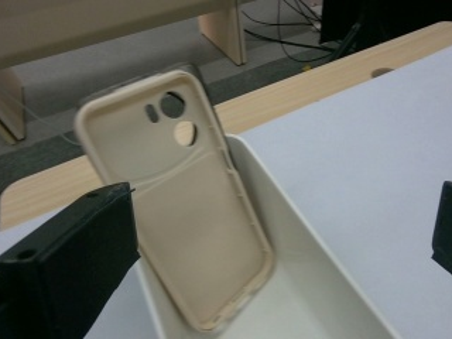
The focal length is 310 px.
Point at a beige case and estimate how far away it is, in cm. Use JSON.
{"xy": [204, 246], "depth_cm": 22.2}
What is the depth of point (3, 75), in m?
1.57
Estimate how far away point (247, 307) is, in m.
0.24
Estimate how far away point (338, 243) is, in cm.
27.1
